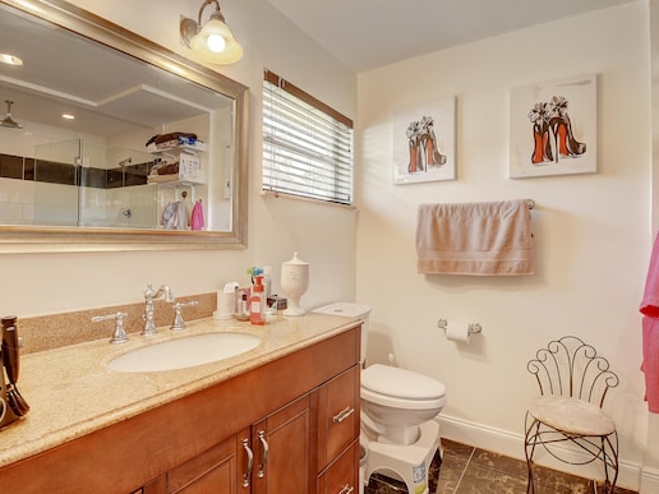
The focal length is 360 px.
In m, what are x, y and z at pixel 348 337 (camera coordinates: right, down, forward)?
(0.08, 0.37, 1.46)

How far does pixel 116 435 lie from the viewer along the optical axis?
2.34ft

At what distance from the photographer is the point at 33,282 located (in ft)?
3.47

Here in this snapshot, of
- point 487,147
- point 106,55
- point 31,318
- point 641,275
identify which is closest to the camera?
point 31,318

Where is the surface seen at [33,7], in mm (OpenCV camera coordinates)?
(-821, -669, 1046)

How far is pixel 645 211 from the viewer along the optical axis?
1737 mm

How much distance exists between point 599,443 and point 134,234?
2391 millimetres

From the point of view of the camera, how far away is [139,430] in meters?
0.75

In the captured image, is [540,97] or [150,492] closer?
[150,492]

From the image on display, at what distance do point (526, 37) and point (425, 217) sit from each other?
1142mm

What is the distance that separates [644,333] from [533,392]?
0.63m

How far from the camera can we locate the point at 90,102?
3.94 ft

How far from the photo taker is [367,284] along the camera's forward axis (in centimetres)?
254

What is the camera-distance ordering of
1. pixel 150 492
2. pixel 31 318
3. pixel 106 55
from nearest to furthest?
pixel 150 492
pixel 31 318
pixel 106 55

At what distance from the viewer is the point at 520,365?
79.8 inches

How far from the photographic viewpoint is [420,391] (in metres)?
1.74

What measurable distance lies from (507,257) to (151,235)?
5.73 feet

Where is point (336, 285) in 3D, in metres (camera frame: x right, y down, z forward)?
(0.05, 0.25, 2.36)

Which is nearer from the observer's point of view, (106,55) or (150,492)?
(150,492)

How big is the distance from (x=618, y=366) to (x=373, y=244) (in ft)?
4.95

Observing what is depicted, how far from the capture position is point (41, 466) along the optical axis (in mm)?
612

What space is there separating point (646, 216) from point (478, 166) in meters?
0.85
